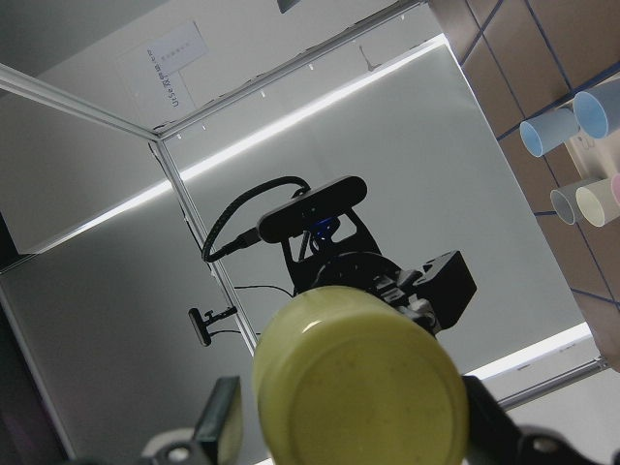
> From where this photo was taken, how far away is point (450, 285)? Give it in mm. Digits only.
250
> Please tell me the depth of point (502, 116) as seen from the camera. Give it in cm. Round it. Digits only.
120
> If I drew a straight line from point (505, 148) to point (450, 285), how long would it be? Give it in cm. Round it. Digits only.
116
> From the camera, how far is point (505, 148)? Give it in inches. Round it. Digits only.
50
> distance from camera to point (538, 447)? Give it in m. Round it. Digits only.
0.11
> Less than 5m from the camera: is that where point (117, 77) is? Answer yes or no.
Yes.
